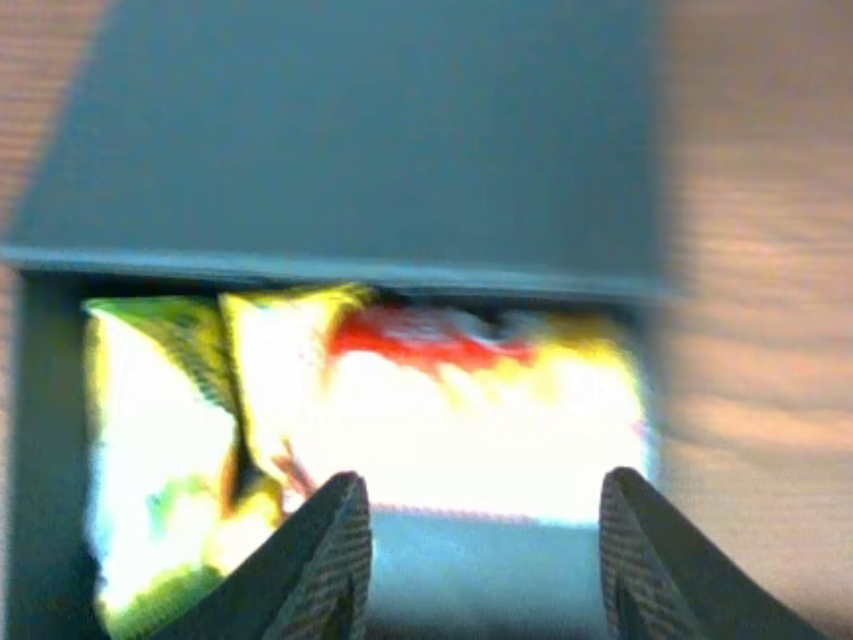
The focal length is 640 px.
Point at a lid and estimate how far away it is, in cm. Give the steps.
Pixel: (361, 107)
Endpoints: (64, 113), (653, 113)
Size in the image = 653 - 64 = 589 px
True size ≈ 19.4 cm
Depth = focal length · true size / size in the image = 640 · 19.4 / 589 = 21.1 cm
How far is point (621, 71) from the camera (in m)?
0.211
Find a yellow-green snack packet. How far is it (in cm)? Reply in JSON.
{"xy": [156, 363], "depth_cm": 22.1}
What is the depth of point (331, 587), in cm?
7.4
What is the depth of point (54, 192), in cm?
19.9
